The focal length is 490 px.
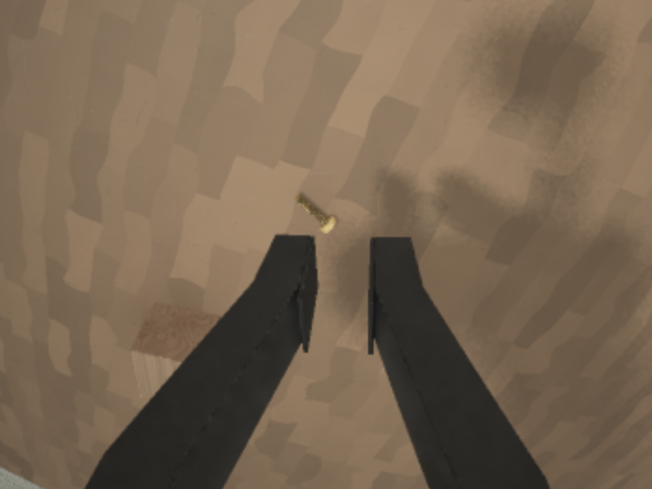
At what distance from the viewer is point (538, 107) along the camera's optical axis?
217mm

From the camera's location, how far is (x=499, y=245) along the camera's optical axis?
264 millimetres

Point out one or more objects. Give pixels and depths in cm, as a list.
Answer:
- block (167,344): 27.9 cm
- bolt (318,215): 25.3 cm

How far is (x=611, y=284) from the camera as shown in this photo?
0.909ft

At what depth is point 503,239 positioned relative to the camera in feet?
0.859

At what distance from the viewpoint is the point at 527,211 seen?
0.823 feet

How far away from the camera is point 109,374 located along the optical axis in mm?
357

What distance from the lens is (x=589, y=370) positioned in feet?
1.062

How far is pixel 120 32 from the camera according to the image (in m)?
0.212

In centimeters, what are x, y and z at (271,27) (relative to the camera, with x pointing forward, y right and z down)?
(20.6, -2.7, -9.8)
